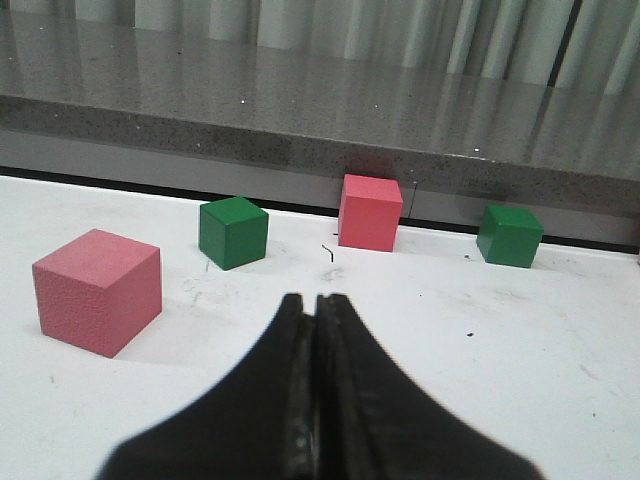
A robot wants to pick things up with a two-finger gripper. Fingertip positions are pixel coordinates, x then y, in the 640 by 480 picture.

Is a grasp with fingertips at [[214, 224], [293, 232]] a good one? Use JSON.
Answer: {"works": false, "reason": "slips"}

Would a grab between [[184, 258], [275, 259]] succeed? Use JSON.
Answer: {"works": false, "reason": "slips"}

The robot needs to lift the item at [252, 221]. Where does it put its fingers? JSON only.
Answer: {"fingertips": [[189, 237], [274, 242]]}

